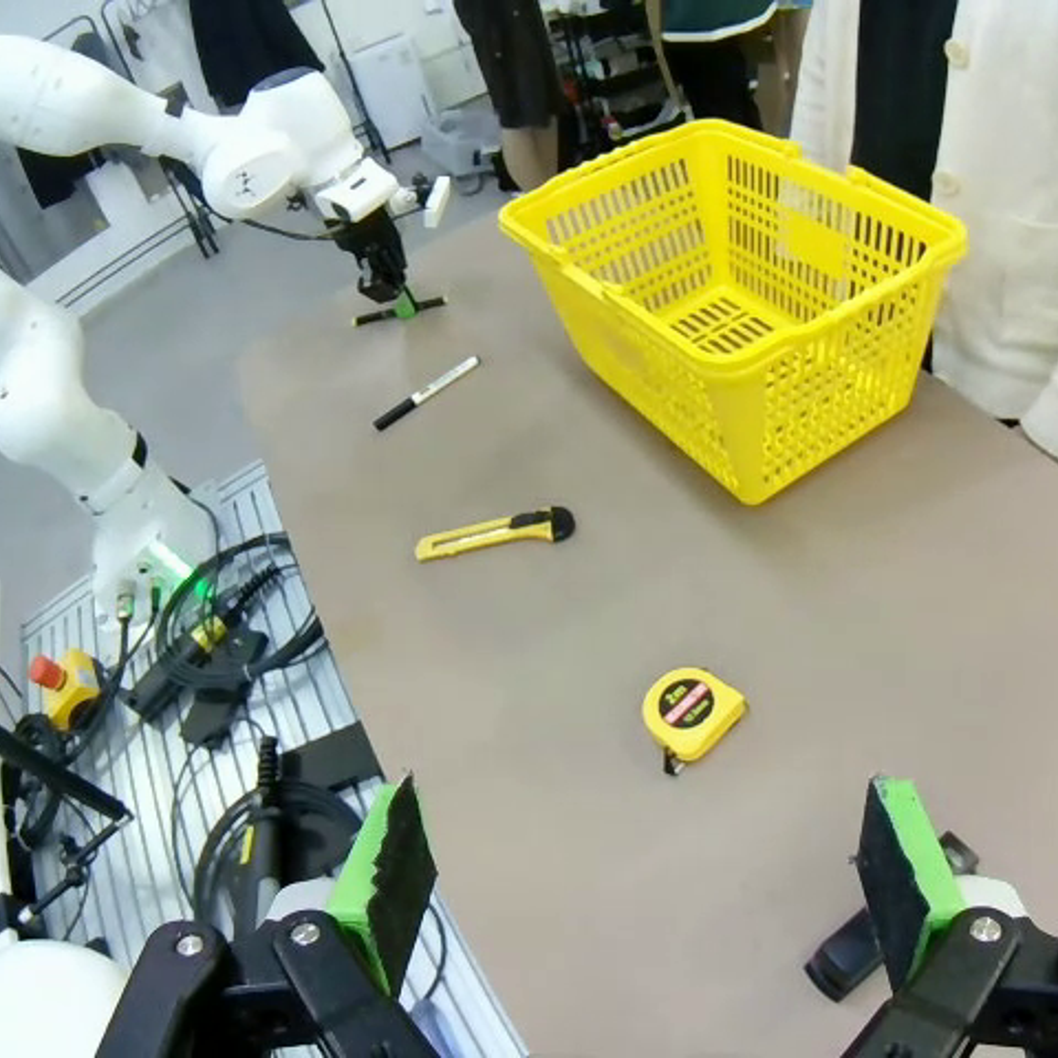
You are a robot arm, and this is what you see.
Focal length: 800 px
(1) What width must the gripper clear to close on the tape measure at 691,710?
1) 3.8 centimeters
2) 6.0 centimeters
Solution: 2
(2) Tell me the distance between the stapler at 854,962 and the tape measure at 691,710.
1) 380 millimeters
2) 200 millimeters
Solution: 2
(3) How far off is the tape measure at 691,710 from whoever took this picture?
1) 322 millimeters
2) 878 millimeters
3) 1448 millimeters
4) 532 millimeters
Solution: 4
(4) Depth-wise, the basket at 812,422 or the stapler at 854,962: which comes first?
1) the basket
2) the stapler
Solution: 2
